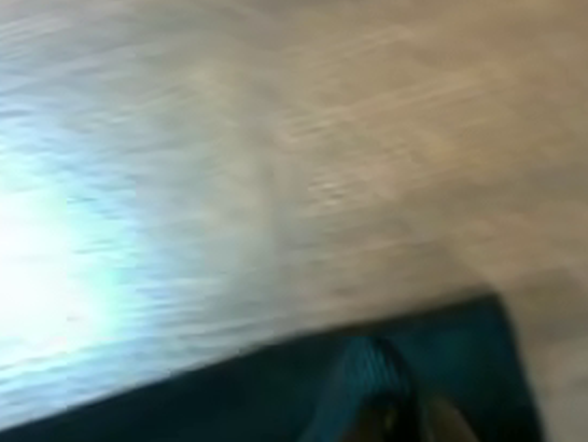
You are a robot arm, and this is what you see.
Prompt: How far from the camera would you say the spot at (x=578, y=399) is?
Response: roughly 15.8 centimeters

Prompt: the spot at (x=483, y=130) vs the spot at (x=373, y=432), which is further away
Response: the spot at (x=483, y=130)

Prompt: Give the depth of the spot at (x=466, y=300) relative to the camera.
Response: roughly 16.4 centimeters

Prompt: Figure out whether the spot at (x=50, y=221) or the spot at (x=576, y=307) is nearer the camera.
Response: the spot at (x=576, y=307)

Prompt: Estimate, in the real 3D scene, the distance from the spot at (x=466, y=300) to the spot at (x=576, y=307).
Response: roughly 2.6 centimeters

